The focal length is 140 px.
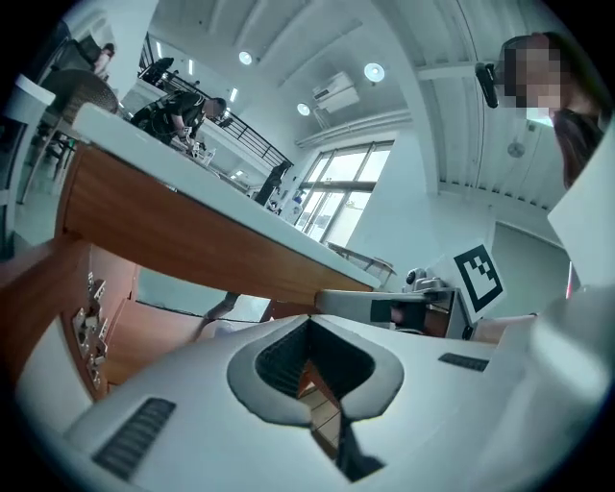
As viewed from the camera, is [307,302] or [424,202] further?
[424,202]

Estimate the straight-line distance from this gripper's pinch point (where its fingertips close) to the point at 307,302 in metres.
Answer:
0.129

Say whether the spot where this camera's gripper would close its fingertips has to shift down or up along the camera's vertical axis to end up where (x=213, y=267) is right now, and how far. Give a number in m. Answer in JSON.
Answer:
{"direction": "up", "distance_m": 0.030}

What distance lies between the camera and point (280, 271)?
177 mm

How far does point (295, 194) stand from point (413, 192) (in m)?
4.168

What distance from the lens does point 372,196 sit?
2.872 m

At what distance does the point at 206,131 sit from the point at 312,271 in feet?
20.690

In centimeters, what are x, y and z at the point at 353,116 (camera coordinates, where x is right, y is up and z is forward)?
(152.4, 437.6, 394.3)

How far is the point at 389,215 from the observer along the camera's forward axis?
97.61 inches

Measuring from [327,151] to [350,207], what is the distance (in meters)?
3.285

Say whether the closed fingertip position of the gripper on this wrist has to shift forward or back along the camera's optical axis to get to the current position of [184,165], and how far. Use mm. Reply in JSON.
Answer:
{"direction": "back", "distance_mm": 25}

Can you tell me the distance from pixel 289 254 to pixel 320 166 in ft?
19.289

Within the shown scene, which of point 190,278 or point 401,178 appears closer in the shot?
point 190,278

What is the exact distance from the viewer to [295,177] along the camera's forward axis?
550.0 centimetres

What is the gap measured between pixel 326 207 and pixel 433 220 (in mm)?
2824

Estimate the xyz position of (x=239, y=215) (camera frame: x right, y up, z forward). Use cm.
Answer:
(-6.4, 2.6, 12.6)

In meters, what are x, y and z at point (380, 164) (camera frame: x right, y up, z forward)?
(1.935, 2.147, 3.440)

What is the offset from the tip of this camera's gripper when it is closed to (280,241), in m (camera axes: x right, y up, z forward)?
(-0.040, 0.056, 0.052)

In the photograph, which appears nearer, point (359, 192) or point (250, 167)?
point (359, 192)

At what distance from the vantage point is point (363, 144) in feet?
13.382

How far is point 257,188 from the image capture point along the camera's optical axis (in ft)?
25.214

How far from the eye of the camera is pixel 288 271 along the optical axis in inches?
7.27

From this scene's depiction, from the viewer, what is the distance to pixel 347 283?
0.287 meters

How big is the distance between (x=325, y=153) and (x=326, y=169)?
113.5cm

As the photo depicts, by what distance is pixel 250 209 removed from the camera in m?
0.131

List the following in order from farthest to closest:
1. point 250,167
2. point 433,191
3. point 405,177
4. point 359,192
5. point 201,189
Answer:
point 250,167, point 359,192, point 405,177, point 433,191, point 201,189

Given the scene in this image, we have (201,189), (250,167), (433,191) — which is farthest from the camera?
(250,167)
